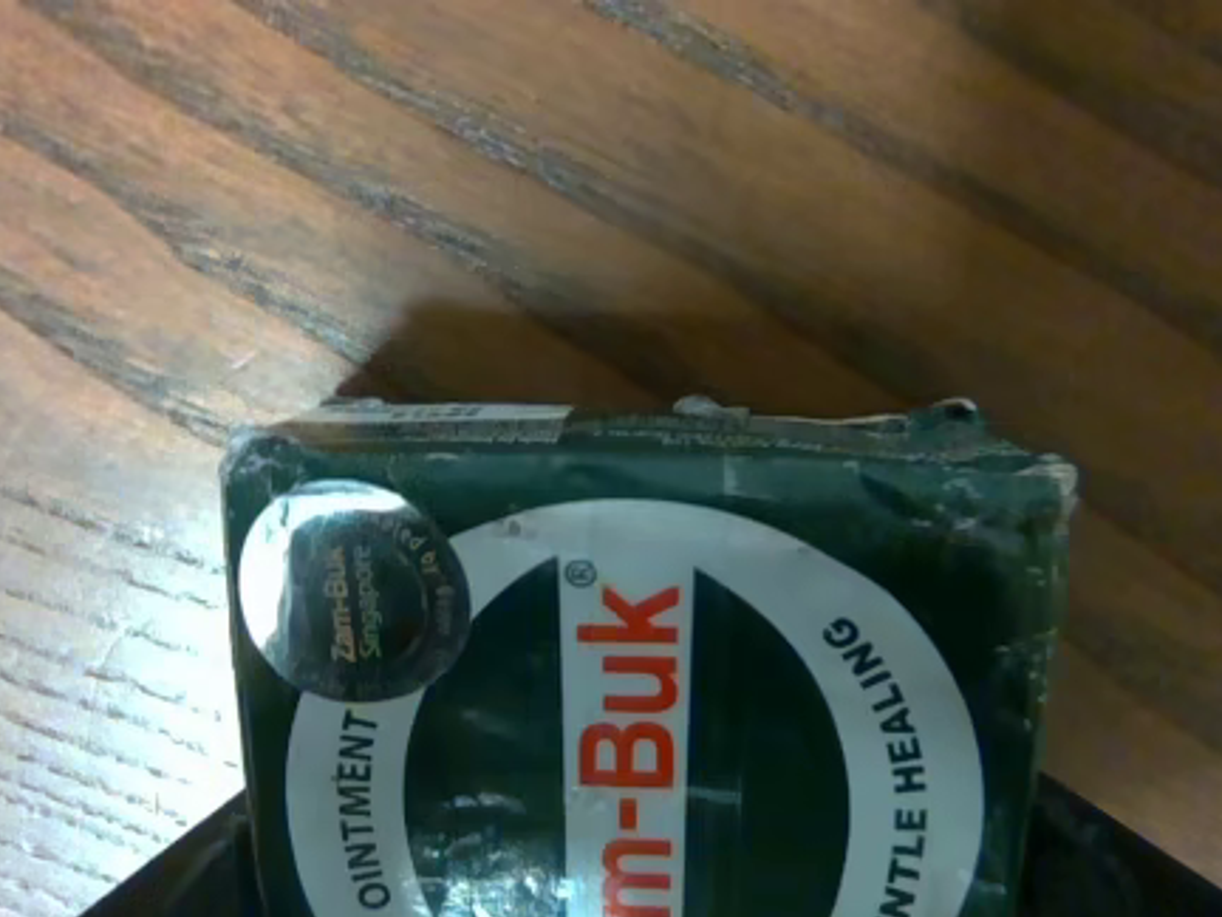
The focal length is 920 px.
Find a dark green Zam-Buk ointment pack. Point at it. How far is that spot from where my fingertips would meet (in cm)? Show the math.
Where the fingertips would meet: at (606, 843), depth: about 9.5 cm
Dark green Zam-Buk ointment pack: at (646, 646), depth: about 6.6 cm
Forward = object depth - fingertip depth = 6.6 - 9.5 = -2.9 cm
Right of the fingertips: about 0.3 cm
Down from the fingertips: about -2.5 cm
Straight-line distance = sqrt(forward^2 + right^2 + down^2) = sqrt((-2.9)^2 + 0.3^2 + (-2.5)^2) = 3.8 cm
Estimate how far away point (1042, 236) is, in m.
0.083
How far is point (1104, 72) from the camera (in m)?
0.079
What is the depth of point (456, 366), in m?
0.088
